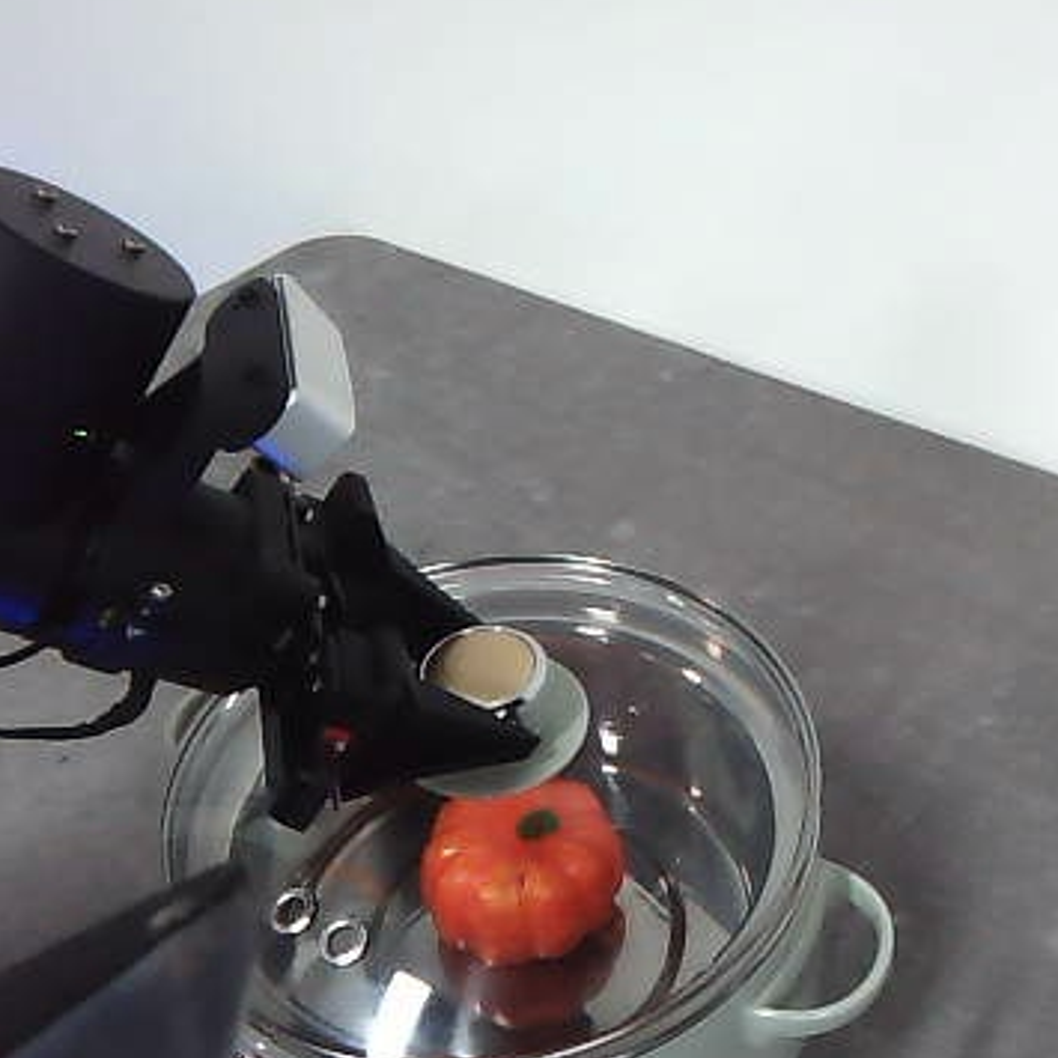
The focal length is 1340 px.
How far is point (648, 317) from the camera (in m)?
1.01
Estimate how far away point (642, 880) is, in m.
0.60
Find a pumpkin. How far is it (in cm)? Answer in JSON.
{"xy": [523, 865], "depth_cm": 52.8}
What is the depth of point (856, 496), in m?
0.87
